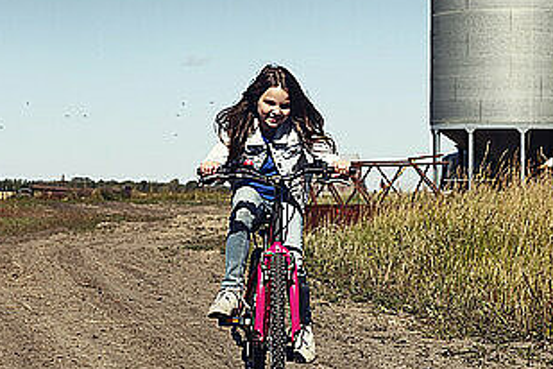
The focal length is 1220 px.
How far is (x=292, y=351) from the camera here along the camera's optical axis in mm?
7175

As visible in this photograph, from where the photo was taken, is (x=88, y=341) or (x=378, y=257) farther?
(x=378, y=257)

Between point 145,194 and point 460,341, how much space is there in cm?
4174

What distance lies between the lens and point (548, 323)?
10.7 meters

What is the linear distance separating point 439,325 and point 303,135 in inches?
172

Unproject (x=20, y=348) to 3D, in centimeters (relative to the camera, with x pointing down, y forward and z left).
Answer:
(133, 991, 208)

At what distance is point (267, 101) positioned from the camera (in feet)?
24.5

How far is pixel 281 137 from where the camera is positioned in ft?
24.9

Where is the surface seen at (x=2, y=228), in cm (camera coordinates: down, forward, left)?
(93, 2581, 581)

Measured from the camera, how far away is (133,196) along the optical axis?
4959 centimetres

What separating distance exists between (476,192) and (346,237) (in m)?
2.01

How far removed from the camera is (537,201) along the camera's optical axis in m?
14.7

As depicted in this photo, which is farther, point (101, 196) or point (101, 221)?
point (101, 196)

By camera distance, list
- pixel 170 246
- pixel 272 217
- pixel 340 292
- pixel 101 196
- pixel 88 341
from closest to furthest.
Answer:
pixel 272 217 → pixel 88 341 → pixel 340 292 → pixel 170 246 → pixel 101 196

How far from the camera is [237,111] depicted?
7.53m

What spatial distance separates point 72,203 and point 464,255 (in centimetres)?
2990

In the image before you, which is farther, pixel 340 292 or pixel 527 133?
pixel 527 133

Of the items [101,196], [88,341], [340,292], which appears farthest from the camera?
[101,196]

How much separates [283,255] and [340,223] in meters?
13.6

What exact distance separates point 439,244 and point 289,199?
780cm

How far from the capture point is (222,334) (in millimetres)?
11072

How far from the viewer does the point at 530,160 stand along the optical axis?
29324mm

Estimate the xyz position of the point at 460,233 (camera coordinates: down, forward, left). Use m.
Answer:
(0.59, 14.77, -2.20)
